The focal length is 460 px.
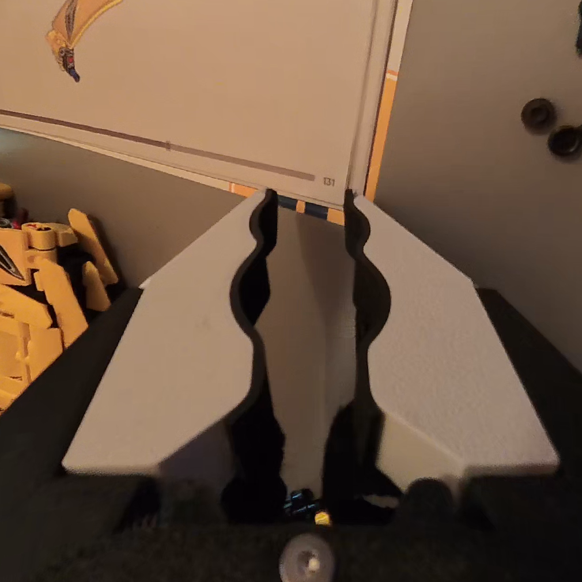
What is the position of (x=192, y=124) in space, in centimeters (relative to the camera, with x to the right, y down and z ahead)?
(-3.7, -6.5, 17.3)

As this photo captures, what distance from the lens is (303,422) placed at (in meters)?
0.20

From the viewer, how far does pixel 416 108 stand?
13.1 centimetres

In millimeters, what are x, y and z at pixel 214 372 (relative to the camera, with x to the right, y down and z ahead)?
(-12, 13, 79)

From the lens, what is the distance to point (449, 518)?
0.06 m

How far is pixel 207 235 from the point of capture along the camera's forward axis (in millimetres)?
112

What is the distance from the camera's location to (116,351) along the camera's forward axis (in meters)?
0.08

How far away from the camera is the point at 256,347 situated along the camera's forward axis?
3.25 inches

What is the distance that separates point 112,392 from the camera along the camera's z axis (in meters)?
0.08

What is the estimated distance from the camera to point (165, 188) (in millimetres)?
192

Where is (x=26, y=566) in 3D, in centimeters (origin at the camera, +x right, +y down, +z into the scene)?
(-3.0, 3.1, 5.8)

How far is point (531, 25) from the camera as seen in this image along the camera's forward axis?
0.360 ft
